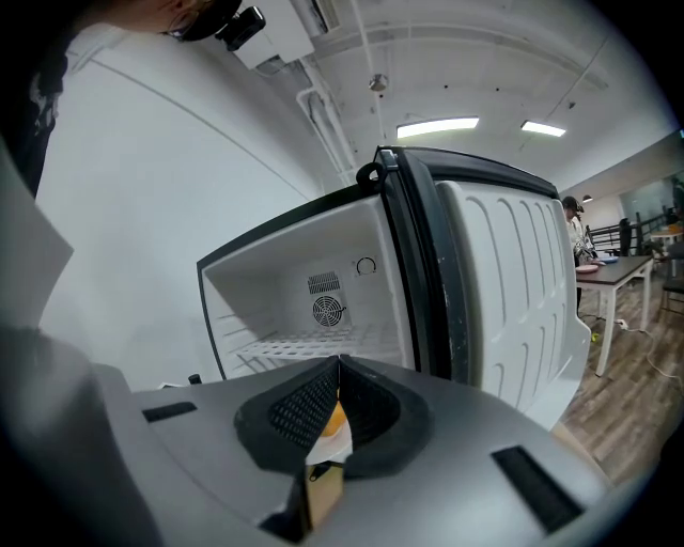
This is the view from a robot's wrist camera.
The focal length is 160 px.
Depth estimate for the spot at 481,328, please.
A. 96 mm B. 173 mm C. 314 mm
A
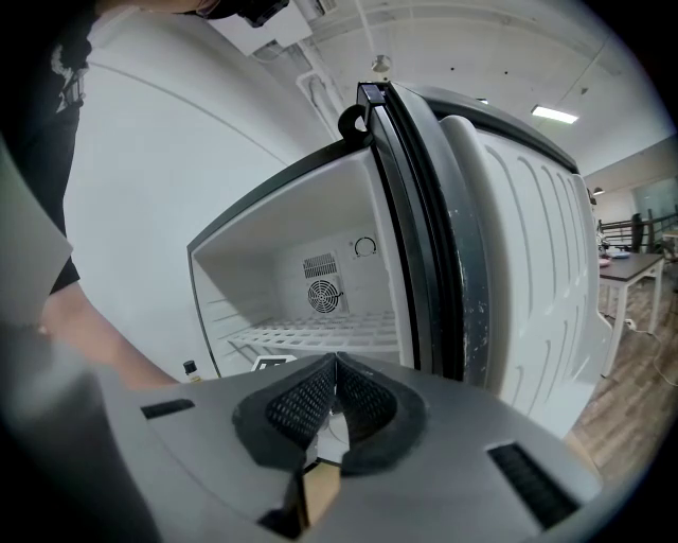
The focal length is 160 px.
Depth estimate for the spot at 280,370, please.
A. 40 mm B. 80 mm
B
